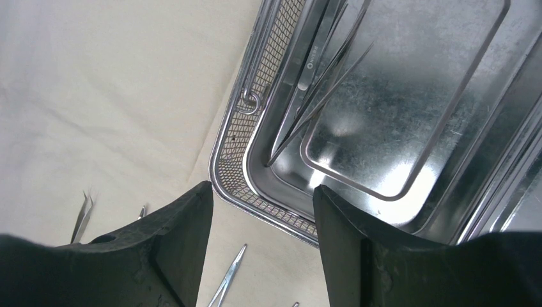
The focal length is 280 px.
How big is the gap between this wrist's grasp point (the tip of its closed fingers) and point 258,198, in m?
0.06

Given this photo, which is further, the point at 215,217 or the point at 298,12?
the point at 215,217

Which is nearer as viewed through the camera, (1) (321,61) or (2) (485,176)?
(2) (485,176)

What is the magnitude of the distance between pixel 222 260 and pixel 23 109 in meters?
0.32

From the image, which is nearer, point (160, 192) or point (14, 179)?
point (160, 192)

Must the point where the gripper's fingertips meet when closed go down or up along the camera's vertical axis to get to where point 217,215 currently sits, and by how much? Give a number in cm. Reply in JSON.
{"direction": "down", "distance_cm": 4.1}

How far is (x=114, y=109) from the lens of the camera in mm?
308

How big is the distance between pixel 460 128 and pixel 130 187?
0.33m

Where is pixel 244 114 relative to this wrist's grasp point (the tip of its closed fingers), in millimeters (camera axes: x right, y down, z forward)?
(-14, -49, 48)

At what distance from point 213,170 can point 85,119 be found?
218mm

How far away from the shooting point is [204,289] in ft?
0.98

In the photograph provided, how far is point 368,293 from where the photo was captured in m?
0.07

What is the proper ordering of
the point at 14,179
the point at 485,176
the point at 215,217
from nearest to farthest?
the point at 485,176 → the point at 215,217 → the point at 14,179

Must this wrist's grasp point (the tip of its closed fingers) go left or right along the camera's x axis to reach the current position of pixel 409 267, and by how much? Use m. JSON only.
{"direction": "right", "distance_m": 0.029}

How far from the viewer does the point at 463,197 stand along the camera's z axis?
0.664 ft

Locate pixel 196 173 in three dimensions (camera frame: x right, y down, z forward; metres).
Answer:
(-0.073, 0.017, 0.285)

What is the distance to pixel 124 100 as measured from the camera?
0.30 m

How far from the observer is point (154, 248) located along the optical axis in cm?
7.3

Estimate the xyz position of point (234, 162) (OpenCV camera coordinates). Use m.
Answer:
(-0.025, 0.004, 0.210)

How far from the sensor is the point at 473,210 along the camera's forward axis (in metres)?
0.17

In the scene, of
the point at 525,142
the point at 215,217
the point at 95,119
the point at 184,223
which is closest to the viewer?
the point at 184,223

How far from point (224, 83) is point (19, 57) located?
0.939 feet

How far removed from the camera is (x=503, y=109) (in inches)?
7.72

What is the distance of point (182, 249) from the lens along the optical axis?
96 mm

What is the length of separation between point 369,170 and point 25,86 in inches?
16.55

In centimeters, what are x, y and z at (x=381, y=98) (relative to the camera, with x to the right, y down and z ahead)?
(9.2, -4.8, 22.4)

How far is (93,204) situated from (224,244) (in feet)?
0.58
